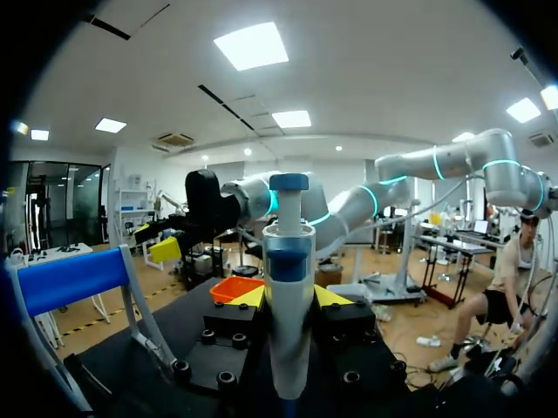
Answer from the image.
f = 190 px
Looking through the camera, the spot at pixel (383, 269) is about 3.0 m away.
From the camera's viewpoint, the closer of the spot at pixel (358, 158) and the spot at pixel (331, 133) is the spot at pixel (331, 133).
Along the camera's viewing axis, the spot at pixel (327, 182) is 5.2 m out.
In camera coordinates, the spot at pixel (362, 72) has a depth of 1.5 m.
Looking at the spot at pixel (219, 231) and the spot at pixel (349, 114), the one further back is the spot at pixel (349, 114).
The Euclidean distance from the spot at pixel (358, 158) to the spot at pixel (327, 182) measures 1.2 m.
